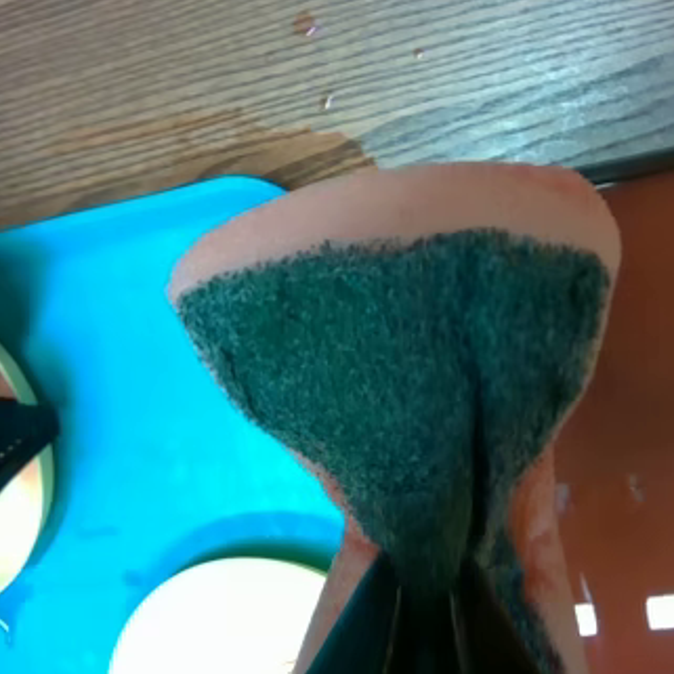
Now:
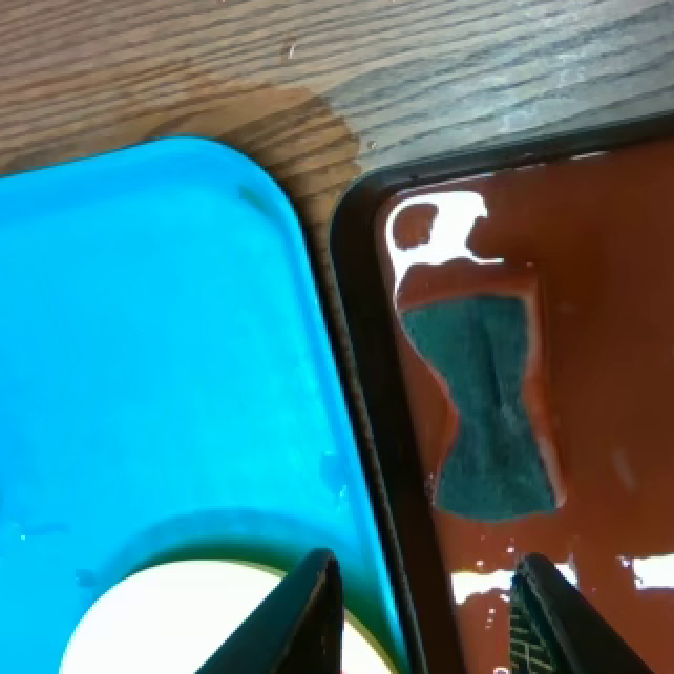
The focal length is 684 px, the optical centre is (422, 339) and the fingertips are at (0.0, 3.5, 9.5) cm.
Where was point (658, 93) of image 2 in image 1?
[649, 135]
